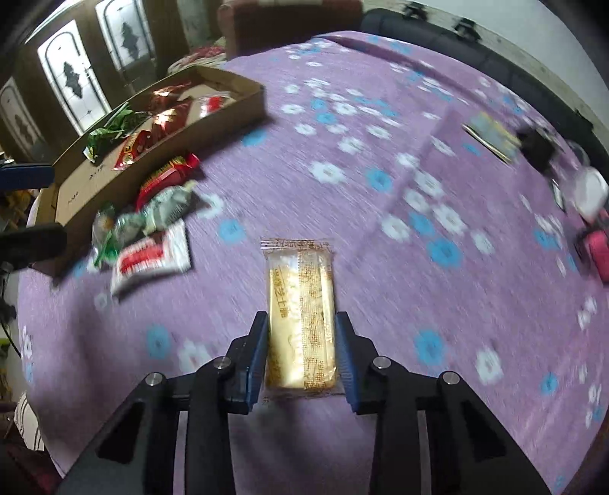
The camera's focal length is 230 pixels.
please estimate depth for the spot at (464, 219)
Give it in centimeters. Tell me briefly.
The distance between the lens and the spot at (464, 219) is 15 cm.
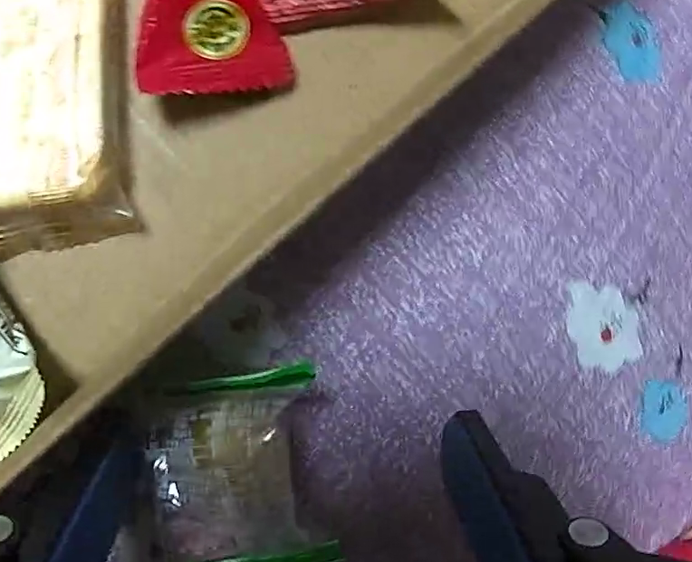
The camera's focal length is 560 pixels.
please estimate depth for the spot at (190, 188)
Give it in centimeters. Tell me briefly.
The distance between the lens and the spot at (190, 188) is 11 cm.
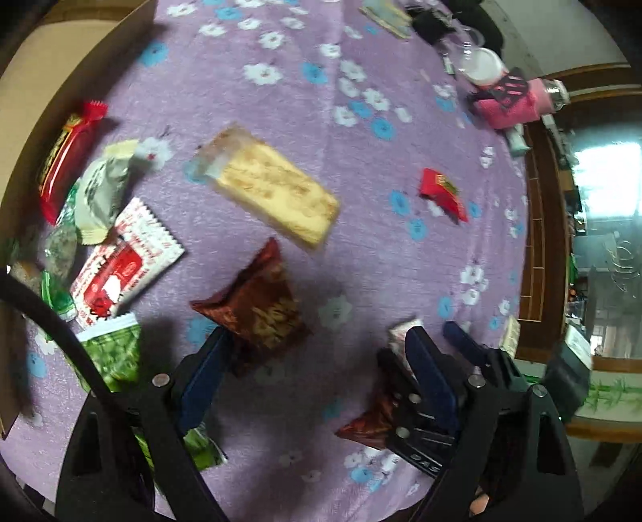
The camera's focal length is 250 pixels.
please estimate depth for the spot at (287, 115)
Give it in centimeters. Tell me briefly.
The distance between the lens and the spot at (287, 115) is 14 cm.
